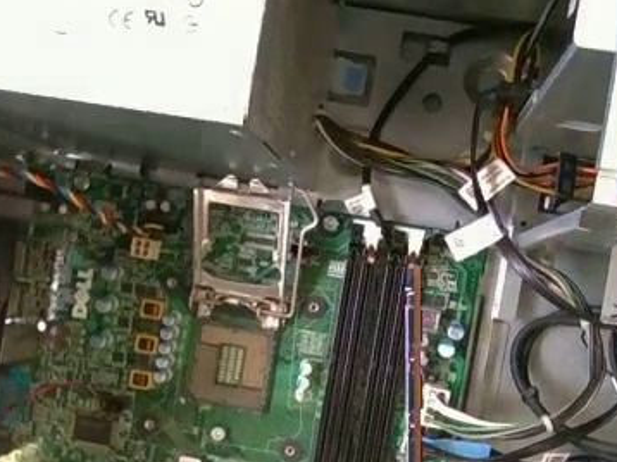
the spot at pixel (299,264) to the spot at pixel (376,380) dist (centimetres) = 6.9
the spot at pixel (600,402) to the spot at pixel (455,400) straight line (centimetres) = 7.4
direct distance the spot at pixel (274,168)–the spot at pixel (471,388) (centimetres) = 15.4
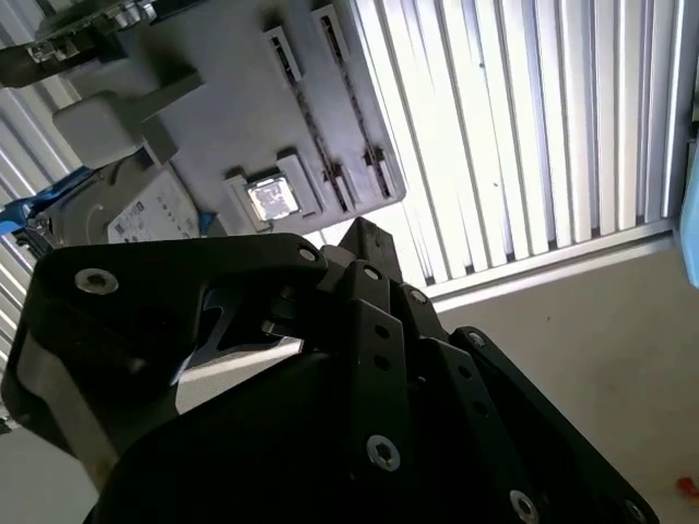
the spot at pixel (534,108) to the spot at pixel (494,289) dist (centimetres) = 17.5
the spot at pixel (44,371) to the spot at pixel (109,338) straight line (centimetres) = 1.5
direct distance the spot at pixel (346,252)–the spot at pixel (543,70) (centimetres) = 27.6
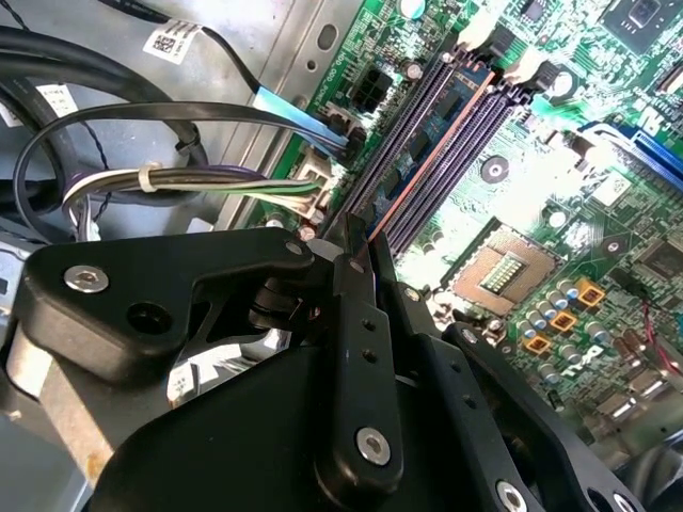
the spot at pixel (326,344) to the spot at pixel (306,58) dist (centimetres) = 11.9
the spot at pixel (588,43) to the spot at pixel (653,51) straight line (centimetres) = 2.6
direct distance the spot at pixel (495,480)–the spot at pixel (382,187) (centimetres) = 12.6
